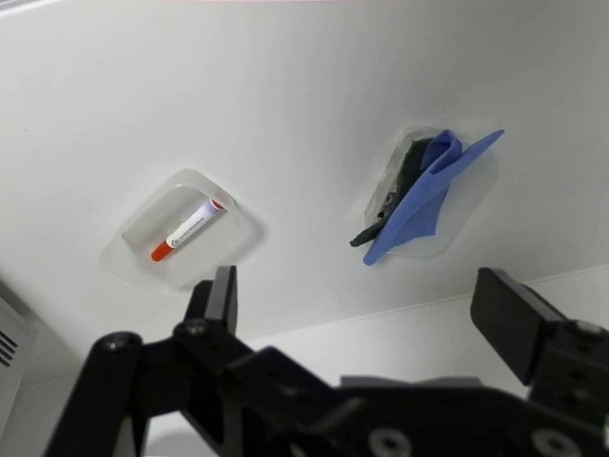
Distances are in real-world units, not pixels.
The spot at pixel <313, 195> is how far from the spot at pixel <81, 176>? Reply in plain English. I get 26.6 cm.
Does the gap between the lens and the marker at <188, 230> exceed 23 cm? Yep
Do you think the spot at pixel <81, 176> or the spot at pixel <545, 207> is closer to the camera? Reply in plain English. The spot at pixel <81, 176> is nearer.
Looking at this photo, what's the depth of the spot at pixel <469, 247>? Reply in plain English. Somewhere near 68.0 cm.
Find the depth of the spot at pixel <319, 105>. Reply in plain English. The camera is 49.2 cm from the spot at pixel <319, 105>.
please estimate depth for the spot at pixel <313, 195>
Reply in plain English. I'd estimate 56.9 cm.
please estimate depth for the spot at pixel <354, 127>
Reply in plain English. Around 51.6 cm.
